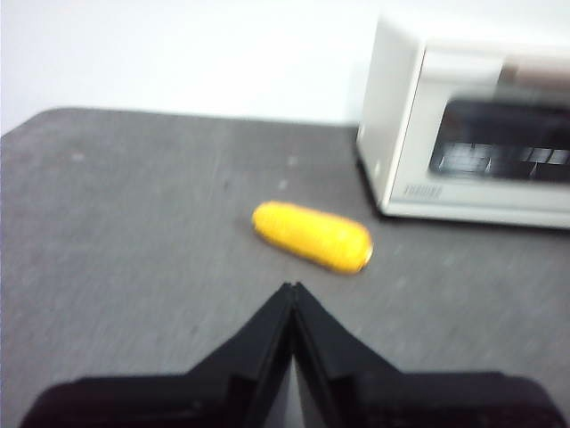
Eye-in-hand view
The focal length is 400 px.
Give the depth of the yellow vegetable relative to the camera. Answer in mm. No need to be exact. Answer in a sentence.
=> Relative to the camera, the yellow vegetable sits at a depth of 392 mm.
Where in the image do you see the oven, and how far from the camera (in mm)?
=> (x=471, y=133), 408 mm
